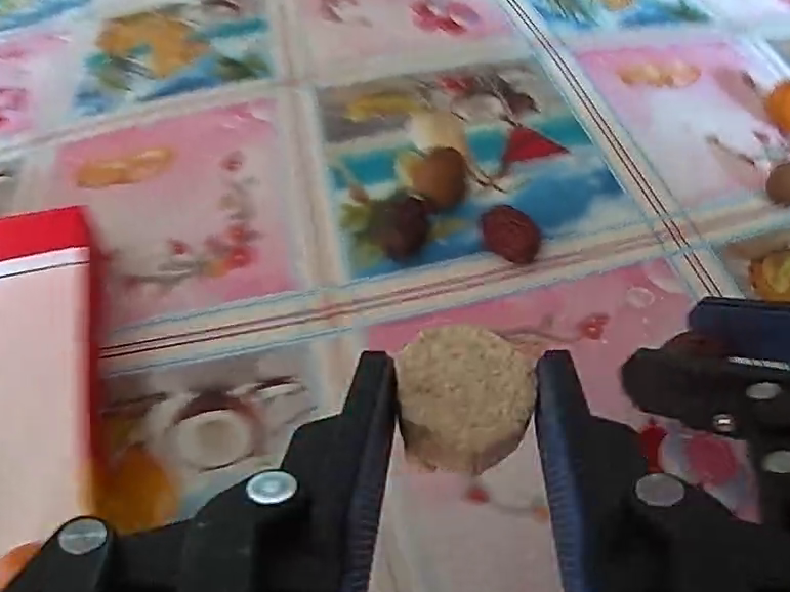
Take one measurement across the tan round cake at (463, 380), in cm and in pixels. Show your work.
Real size ≈ 2.8 cm
Opposite edges: (452, 473), (470, 325)
Size in the image = √((470 - 452)² + (473 - 325)²) = 149 px
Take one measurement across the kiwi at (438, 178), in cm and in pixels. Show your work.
Real size ≈ 2.5 cm
Opposite edges: (438, 148), (438, 210)
Size in the image = 210 - 148 = 62 px
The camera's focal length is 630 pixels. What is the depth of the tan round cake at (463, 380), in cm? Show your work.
Depth = focal length · real size / size in the image = 630 · 2.8 / 149 = 11.8 cm
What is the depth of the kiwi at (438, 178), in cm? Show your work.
Depth = focal length · real size / size in the image = 630 · 2.5 / 62 = 25.4 cm
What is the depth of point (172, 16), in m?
0.380
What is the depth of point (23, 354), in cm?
19.5
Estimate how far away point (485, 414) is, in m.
0.107
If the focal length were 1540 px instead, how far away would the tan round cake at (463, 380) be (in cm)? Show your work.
Depth = focal length · real size / size in the image = 1540 · 2.8 / 149 = 28.9 cm
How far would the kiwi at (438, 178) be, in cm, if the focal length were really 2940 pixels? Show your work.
Depth = focal length · real size / size in the image = 2940 · 2.5 / 62 = 118.5 cm
